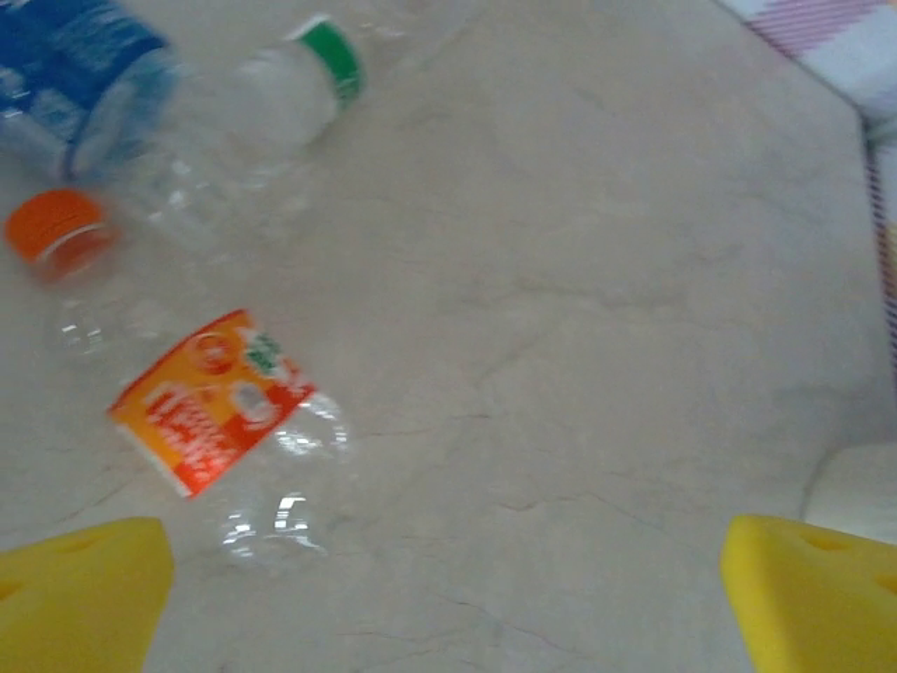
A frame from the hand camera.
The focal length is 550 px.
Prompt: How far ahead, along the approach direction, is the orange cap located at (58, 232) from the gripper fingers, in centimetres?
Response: ~11.3 cm

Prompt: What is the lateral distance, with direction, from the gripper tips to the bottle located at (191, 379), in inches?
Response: Left 3.1 in

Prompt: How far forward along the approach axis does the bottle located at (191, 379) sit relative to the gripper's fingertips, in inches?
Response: ~3.3 in

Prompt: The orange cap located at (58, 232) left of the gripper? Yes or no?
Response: Yes

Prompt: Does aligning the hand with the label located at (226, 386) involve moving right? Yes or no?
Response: No

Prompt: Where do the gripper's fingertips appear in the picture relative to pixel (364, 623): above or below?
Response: Above

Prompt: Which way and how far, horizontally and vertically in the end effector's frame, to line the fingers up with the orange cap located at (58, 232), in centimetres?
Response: Left 12.9 cm and up 2.4 cm

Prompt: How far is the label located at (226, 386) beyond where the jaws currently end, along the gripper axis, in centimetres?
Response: ~8.4 cm

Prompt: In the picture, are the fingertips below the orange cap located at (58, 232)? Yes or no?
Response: Yes

